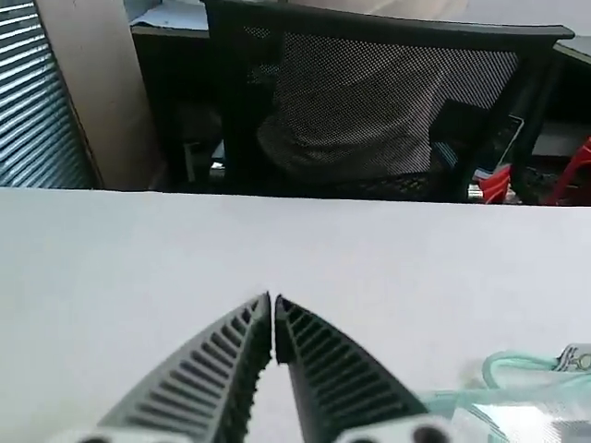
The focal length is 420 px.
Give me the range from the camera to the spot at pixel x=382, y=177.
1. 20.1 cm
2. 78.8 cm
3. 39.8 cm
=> 2.
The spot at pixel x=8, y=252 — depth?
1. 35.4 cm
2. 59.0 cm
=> 1.
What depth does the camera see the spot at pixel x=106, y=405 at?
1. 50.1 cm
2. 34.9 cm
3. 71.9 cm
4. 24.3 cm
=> 4.
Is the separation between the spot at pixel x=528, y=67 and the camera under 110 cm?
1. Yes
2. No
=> 1.
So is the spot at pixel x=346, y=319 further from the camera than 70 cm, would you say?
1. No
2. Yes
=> 1.
